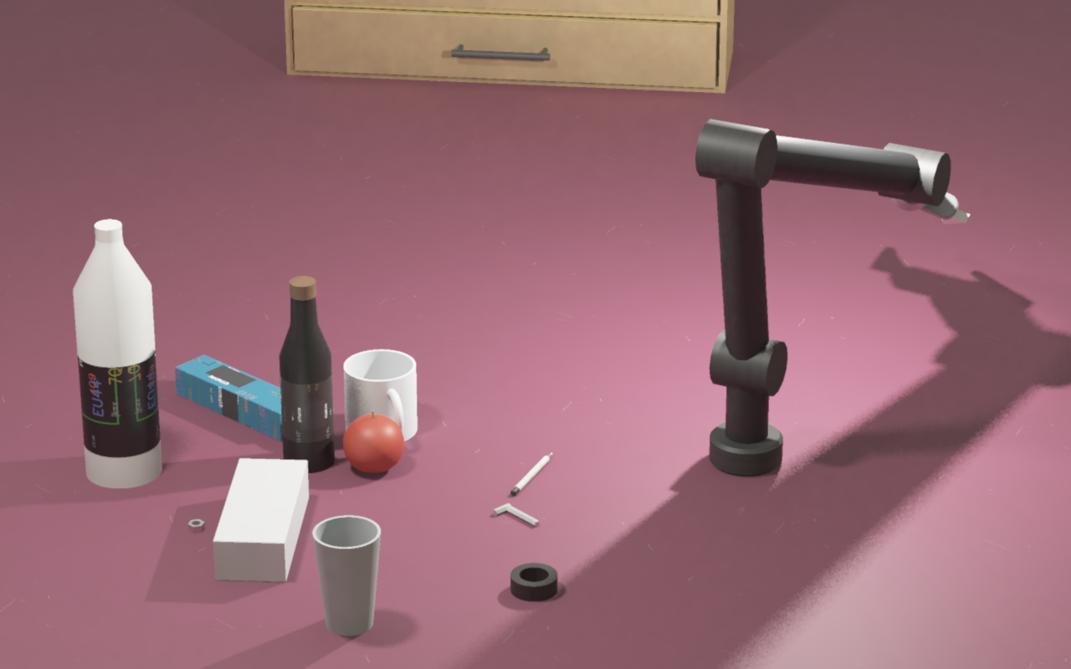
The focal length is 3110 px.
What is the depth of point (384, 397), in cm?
364.2
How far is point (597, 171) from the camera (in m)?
4.433
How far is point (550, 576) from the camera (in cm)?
335.1
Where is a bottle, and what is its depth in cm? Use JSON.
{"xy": [117, 365], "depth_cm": 350.6}
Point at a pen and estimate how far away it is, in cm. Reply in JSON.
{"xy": [530, 475], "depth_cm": 358.7}
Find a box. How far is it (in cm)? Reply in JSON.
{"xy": [231, 394], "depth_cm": 371.4}
